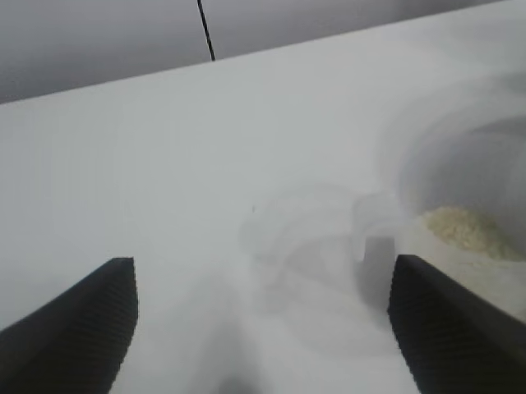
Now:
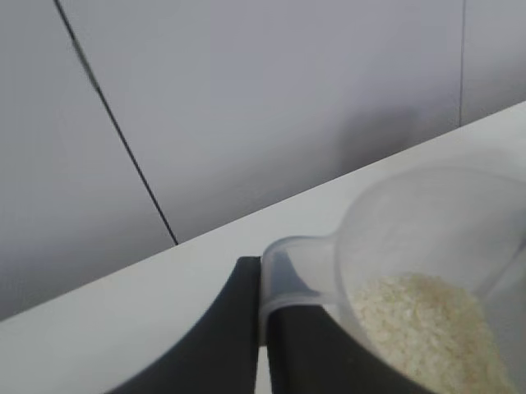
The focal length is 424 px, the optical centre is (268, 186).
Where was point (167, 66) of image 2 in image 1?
out of view
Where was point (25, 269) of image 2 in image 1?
[61, 49]
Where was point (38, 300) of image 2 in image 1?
[70, 87]
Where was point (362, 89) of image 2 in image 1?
out of view
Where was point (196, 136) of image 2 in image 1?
out of view
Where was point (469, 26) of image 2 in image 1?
out of view
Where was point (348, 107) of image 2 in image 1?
out of view
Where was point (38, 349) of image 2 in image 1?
[72, 109]
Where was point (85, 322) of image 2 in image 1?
[117, 93]
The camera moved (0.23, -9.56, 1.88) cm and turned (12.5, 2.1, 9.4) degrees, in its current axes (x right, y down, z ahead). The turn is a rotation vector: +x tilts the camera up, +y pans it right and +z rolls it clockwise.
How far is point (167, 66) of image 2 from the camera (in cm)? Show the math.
In image 1: out of view, so can't triangulate
Depth ≈ 39.6 cm
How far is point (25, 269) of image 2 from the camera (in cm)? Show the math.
In image 1: (61, 49)
Lens distortion: small
With the camera's turn undone = (61, 49) rotated by (-12.5, -2.1, -9.4) degrees = (38, 180)
Parallax in y = 180 - 269 = -89 px
Pixels from centre = 180 - 186 = -6 px
Depth = (focal length · move down - pixels from centre · move ahead) / parallax = (424 · (-9.56) - (-6) · 1.88) / (-89) = (-4053.44 - (-11.28)) / (-89) = -4042.16 / (-89) = 45.4 cm
